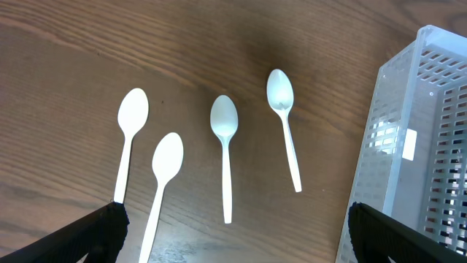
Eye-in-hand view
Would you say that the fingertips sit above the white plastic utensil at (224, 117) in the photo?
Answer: no
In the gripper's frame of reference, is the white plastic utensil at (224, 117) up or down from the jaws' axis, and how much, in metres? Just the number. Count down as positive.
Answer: +0.051
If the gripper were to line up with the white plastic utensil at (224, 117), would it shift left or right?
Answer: left
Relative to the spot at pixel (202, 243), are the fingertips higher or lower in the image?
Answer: higher
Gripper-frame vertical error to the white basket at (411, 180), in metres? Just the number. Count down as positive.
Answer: +0.136
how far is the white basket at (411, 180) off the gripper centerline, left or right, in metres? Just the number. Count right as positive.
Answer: +0.251
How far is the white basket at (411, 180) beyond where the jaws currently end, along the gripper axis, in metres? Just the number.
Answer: 0.200
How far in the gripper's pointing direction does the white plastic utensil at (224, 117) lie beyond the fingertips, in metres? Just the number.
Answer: 0.225
